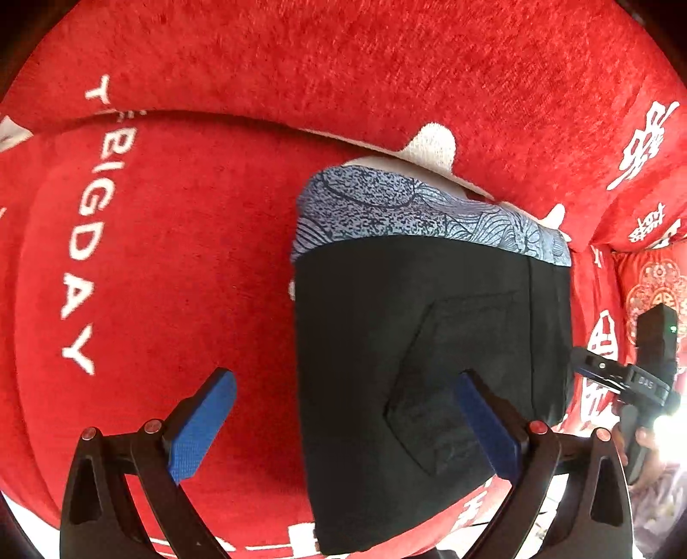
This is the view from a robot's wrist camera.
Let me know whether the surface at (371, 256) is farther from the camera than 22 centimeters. no
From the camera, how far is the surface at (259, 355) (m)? Close to 0.155 meters.
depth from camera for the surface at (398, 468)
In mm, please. Around 103 millimeters.
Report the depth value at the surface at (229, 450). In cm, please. 13.9 centimeters from the camera.
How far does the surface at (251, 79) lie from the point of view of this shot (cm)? The depth is 11.2 centimeters.
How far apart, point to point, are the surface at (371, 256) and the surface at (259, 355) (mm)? They're about 95 millimeters apart.
